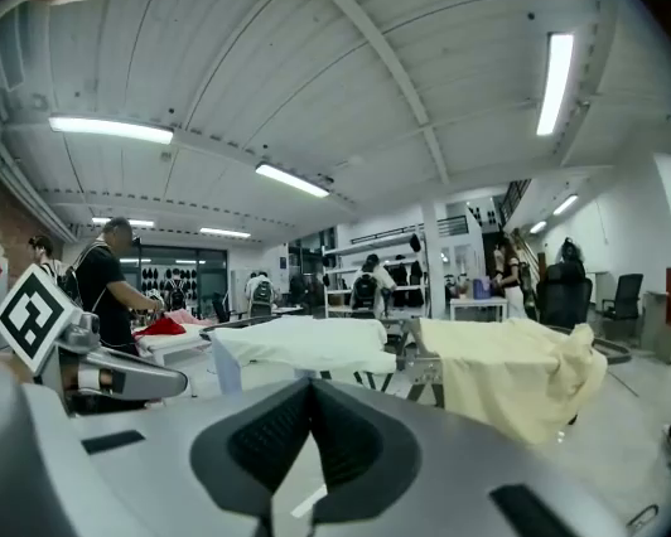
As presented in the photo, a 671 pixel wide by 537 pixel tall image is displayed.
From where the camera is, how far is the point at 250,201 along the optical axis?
3466 mm

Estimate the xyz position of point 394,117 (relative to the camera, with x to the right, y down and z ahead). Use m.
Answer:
(0.685, -1.705, 1.844)

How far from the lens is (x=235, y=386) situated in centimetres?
38.9

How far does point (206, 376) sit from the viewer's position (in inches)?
75.02

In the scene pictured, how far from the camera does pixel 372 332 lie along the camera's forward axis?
582 millimetres

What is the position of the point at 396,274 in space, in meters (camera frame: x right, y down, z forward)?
(0.982, 0.083, 2.999)

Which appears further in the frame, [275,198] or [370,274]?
[275,198]

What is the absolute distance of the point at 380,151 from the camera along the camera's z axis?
2.469m

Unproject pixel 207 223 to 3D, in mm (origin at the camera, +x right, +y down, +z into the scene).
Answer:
(-3032, -1136, 3932)

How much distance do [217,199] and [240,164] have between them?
4.827ft

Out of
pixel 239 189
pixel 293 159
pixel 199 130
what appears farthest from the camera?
pixel 239 189

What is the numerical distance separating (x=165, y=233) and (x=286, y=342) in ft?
18.502

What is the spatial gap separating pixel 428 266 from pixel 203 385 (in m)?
3.778

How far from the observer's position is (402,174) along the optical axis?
3.060m

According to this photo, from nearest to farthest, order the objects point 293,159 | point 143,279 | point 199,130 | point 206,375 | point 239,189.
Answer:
point 199,130 < point 206,375 < point 293,159 < point 239,189 < point 143,279

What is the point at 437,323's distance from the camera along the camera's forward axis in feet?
2.148

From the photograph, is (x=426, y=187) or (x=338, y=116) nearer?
(x=338, y=116)

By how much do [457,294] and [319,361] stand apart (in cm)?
328.8

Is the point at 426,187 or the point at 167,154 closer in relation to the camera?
the point at 167,154

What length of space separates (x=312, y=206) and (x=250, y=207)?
4.370ft

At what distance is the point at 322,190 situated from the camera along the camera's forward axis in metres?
2.777

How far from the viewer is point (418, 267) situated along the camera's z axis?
278.9cm

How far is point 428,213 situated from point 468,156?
45.68 inches
